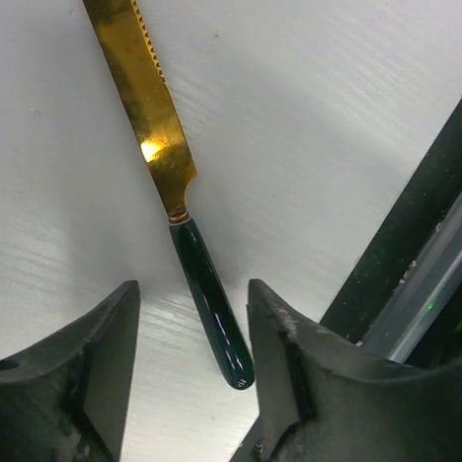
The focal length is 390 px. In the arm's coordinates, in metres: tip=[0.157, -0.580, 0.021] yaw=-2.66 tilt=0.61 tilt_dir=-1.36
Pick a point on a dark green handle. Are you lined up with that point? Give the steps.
Dark green handle: pixel (223, 333)
Going straight down, the gripper lands at: (191, 285)
Offset right in the image ≈ 0.012 m
Offset up in the image ≈ -0.019 m
Image right, in the arm's axes = (cos(yaw), sin(yaw)) = (cos(-2.66), sin(-2.66)) = (-0.886, -0.463)
Image up, in the arm's axes = (-sin(yaw), cos(yaw)) = (0.463, -0.886)
Move = offset right · image right + offset up · image up = 0.012 · (-0.886, -0.463) + (-0.019) · (0.463, -0.886) = (-0.019, 0.011) m
New position = tip + move = (0.157, -0.580) + (-0.019, 0.011) = (0.138, -0.569) m
Distance to move = √((-0.019)² + 0.011²) = 0.022 m
Lined up (within 0.02 m)? 0.022 ≥ 0.02, so no
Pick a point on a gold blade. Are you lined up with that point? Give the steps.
Gold blade: pixel (115, 19)
Going straight down, the gripper lands at: (191, 285)
Offset right in the image ≈ -0.024 m
Offset up in the image ≈ 0.090 m
Image right, in the arm's axes = (cos(yaw), sin(yaw)) = (cos(-2.66), sin(-2.66)) = (-0.886, -0.463)
Image up, in the arm's axes = (-sin(yaw), cos(yaw)) = (0.463, -0.886)
Move = offset right · image right + offset up · image up = -0.024 · (-0.886, -0.463) + 0.090 · (0.463, -0.886) = (0.063, -0.069) m
New position = tip + move = (0.157, -0.580) + (0.063, -0.069) = (0.220, -0.649) m
Distance to move = √(0.063² + (-0.069)²) = 0.093 m
Lined up (within 0.02 m)? 0.093 ≥ 0.02, so no
